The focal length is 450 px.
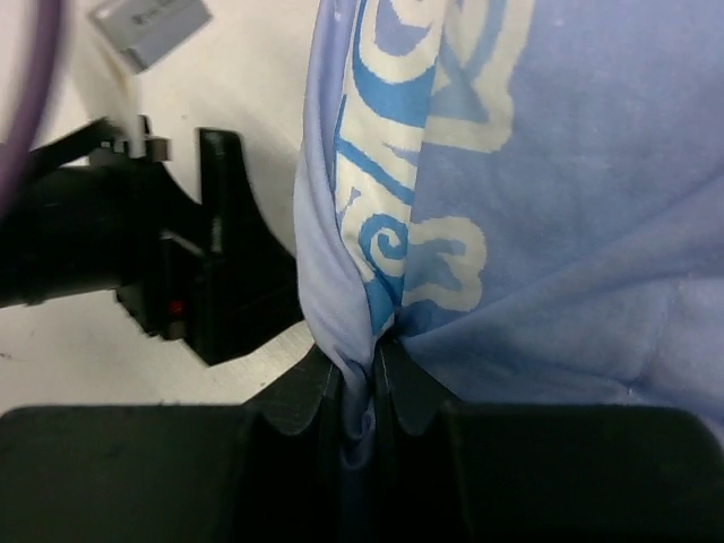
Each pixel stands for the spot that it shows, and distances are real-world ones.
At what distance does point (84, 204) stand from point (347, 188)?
0.112 m

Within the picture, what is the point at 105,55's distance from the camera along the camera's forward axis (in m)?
0.167

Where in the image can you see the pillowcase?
(544, 226)

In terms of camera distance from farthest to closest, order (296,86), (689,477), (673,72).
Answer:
(296,86) → (673,72) → (689,477)

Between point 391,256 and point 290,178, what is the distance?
189mm

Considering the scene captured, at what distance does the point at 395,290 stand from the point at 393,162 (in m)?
0.039

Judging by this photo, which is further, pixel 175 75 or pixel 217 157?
pixel 175 75

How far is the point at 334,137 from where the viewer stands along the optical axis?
133 millimetres

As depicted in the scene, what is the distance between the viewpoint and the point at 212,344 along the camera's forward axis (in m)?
0.193

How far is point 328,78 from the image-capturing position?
0.134 meters

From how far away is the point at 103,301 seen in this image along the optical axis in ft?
1.075

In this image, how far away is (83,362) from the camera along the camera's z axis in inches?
13.01

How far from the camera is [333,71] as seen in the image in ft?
0.442

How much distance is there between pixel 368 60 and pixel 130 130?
0.100 m

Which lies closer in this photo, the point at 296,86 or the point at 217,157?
the point at 217,157

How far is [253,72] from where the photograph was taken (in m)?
0.306

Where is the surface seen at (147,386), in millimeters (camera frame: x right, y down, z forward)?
(-151, 80, 324)

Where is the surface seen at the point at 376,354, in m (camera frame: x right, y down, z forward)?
(0.005, 0.020, 0.111)
